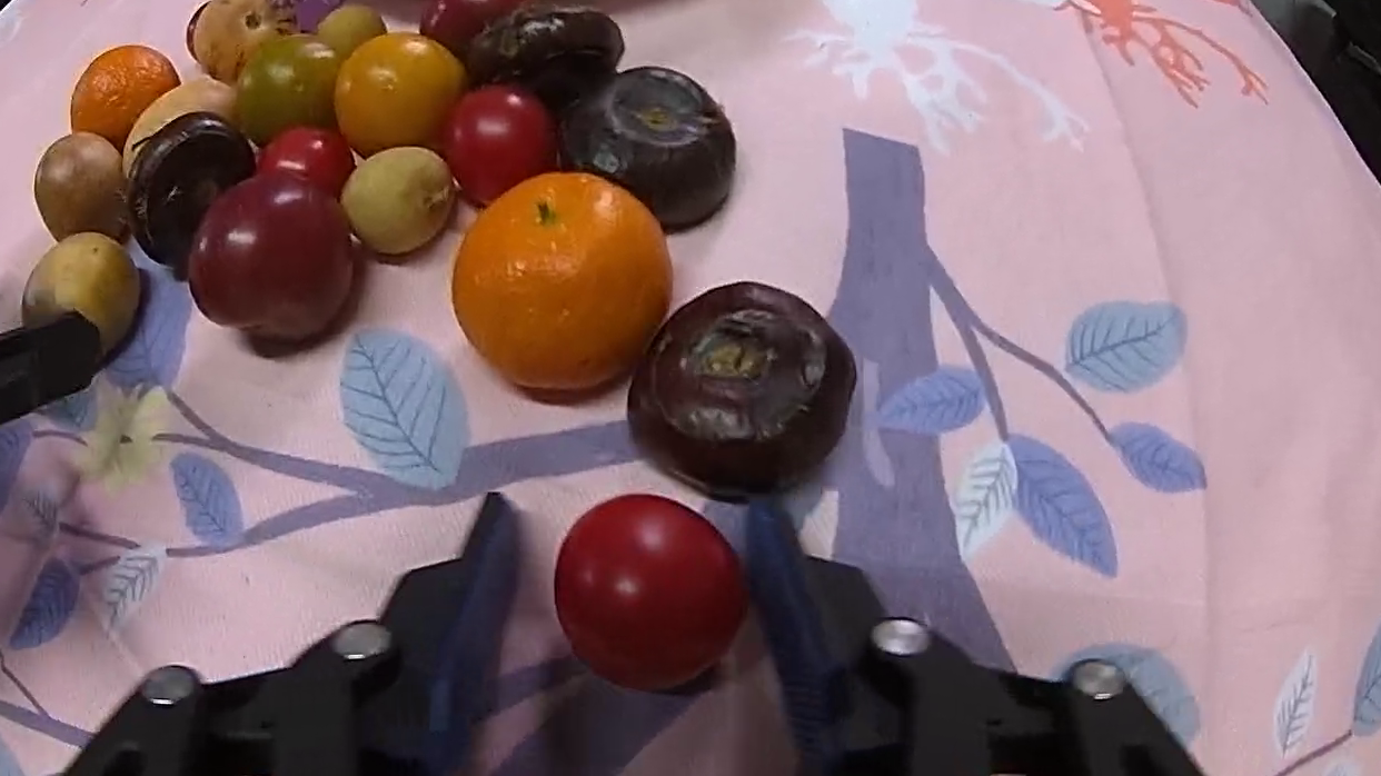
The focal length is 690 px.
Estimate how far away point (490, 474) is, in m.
0.134
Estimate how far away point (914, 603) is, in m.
0.114
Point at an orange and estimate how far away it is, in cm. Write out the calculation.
Location: (565, 270)
Edges: (504, 377), (617, 187)
Size in pixels = sqrt((617 - 504)^2 + (377 - 187)^2) = 221 px
Actual size: about 4.3 cm
Distance = focal length * actual size / size in pixels = 690 * 4.3 / 221 = 13.4 cm
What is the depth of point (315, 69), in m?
0.172
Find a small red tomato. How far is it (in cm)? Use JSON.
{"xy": [652, 596], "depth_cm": 9.5}
